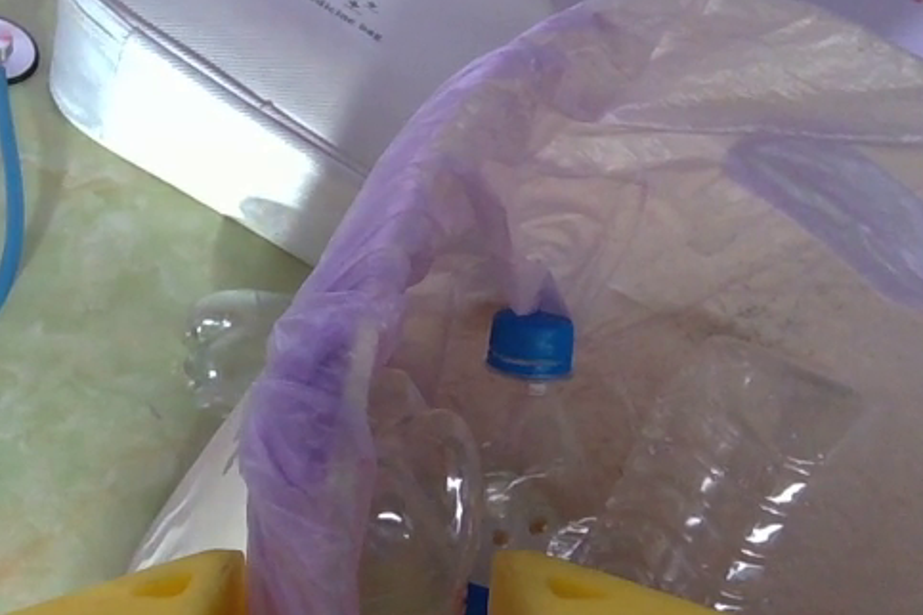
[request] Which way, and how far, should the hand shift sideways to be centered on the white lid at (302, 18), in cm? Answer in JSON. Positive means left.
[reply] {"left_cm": 3.8}
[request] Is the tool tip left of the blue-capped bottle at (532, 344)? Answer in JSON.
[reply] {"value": true}
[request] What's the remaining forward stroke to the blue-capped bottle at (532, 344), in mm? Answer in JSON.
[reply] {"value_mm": 164}
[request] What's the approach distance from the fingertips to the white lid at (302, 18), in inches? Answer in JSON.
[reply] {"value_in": 13.8}
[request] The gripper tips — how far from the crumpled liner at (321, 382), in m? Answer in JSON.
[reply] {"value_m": 0.025}
